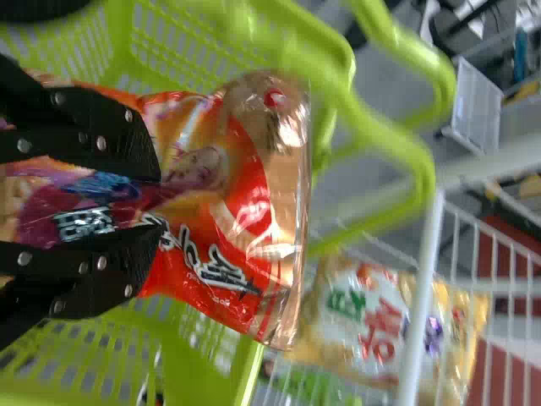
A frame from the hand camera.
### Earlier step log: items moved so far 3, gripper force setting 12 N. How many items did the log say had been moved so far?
3 items

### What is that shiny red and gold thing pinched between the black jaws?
It is a packaged snack bag with a glossy wrapper.

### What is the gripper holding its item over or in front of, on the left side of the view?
The item is held over a bright green plastic basket.

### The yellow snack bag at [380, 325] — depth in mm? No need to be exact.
Approximately 444 millimeters.

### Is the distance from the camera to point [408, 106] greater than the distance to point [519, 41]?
No.

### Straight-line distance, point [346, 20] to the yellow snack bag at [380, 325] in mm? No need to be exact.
Approximately 1484 millimeters.

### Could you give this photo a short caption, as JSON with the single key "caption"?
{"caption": "A black gripper holds a red and gold snack bag by a green basket, with a yellow bag behind white wire bars"}

